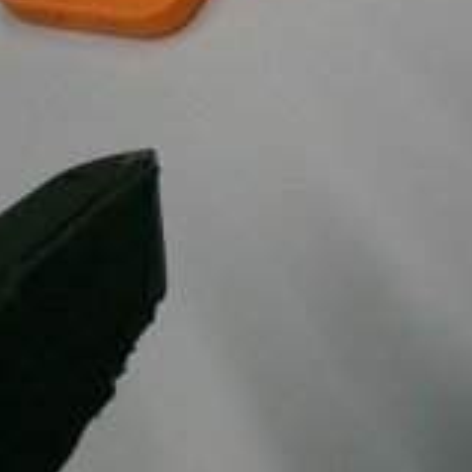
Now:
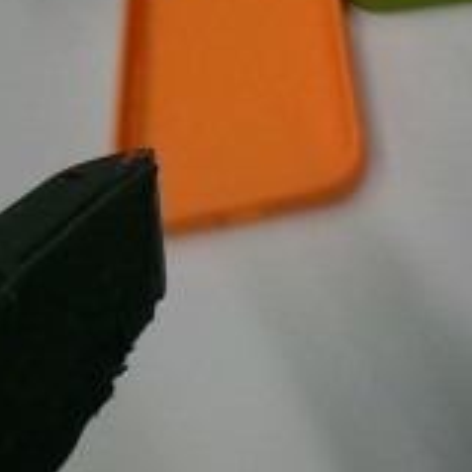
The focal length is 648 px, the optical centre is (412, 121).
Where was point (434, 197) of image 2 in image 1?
[381, 72]
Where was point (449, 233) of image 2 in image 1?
[394, 100]
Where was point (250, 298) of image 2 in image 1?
[208, 161]
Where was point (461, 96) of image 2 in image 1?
out of view
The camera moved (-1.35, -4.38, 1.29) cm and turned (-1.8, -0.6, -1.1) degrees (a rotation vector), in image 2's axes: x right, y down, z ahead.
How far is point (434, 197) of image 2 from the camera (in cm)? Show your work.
Match in image 1: (381, 72)
Lens distortion: small
Corrected for the turn = (381, 72) rotated by (1.8, 0.6, 1.1) degrees = (389, 51)
Disparity in y = 51 - 197 = -146 px
Pixels from centre = 51 - 121 = -70 px
Depth = (focal length * move down - pixels from centre * move ahead) / disparity = (648 * (-4.38) - (-70) * 1.29) / (-146) = (-2838.24 - (-90.3)) / (-146) = -2747.94 / (-146) = 18.8 cm
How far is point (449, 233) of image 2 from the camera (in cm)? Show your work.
Match in image 1: (394, 100)
Lens distortion: small
Corrected for the turn = (394, 100) rotated by (1.8, 0.6, 1.1) degrees = (401, 79)
Disparity in y = 79 - 233 = -154 px
Pixels from centre = 79 - 121 = -42 px
Depth = (focal length * move down - pixels from centre * move ahead) / disparity = (648 * (-4.38) - (-42) * 1.29) / (-154) = (-2838.24 - (-54.18)) / (-154) = -2784.06 / (-154) = 18.1 cm
